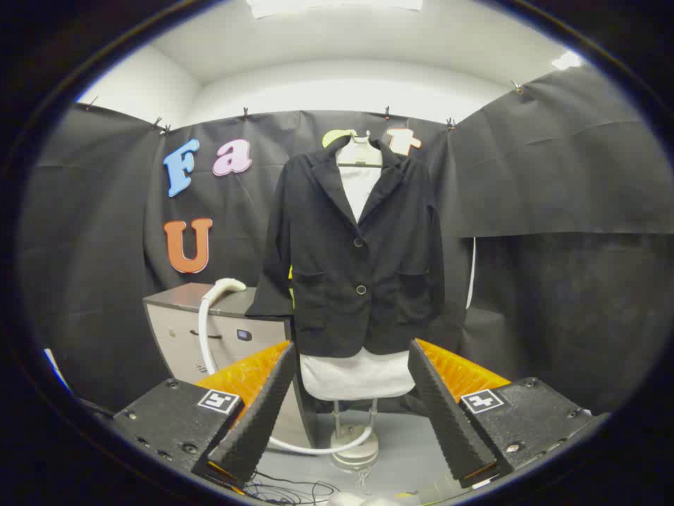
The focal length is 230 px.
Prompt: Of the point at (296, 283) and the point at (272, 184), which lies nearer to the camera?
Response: the point at (296, 283)

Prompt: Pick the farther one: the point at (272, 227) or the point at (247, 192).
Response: the point at (247, 192)

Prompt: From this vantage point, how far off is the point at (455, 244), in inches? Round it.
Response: 41 inches

